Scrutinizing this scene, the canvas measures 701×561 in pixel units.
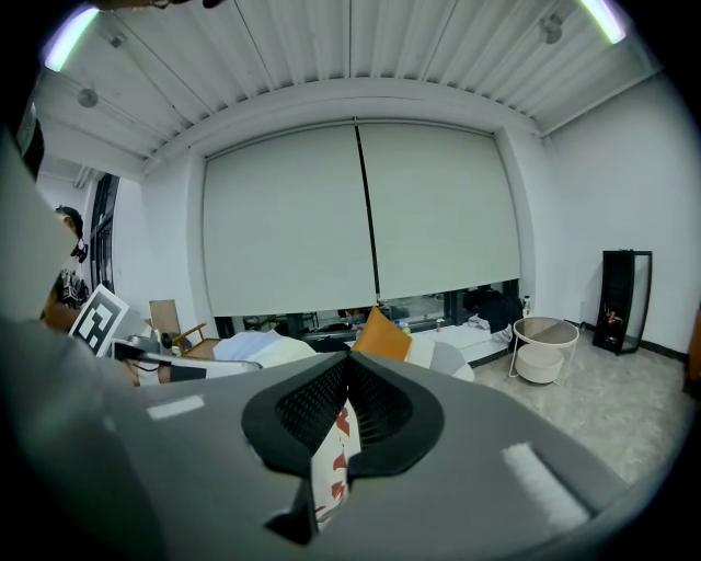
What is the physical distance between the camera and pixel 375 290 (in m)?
1.417

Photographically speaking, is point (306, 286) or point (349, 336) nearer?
point (306, 286)

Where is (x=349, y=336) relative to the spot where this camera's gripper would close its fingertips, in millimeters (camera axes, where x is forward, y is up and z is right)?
(1494, -545, 20)

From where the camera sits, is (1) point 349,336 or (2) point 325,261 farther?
(1) point 349,336

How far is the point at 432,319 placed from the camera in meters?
1.640

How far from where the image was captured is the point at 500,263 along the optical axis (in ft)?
4.475

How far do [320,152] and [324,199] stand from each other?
49.1cm

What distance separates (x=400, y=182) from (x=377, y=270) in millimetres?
821

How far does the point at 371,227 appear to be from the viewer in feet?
4.541

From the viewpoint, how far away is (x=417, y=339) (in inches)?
44.27

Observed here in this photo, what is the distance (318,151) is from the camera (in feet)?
4.359

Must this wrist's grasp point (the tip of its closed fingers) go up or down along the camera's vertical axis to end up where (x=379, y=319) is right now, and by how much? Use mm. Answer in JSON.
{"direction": "down", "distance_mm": 215}

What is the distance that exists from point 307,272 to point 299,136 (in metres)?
1.357

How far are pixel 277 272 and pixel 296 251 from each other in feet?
0.840

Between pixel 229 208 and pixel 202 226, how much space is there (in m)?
0.406

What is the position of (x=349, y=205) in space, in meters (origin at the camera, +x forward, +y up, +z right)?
(1.365, 0.617, 0.012)

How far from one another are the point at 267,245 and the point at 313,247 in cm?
43.4

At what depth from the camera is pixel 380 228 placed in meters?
1.375

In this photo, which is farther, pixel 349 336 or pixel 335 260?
pixel 349 336

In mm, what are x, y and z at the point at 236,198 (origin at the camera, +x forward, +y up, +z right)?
(1378, 778, -1118)

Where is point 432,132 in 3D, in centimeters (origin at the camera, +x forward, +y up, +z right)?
(127.6, 149.2, 85.8)

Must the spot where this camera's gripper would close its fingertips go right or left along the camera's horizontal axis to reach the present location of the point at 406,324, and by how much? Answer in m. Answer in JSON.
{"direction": "right", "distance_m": 0.481}

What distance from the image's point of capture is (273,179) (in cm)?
135.8

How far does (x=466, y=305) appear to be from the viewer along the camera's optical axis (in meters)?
1.728

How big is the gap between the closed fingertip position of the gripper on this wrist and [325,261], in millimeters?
1327
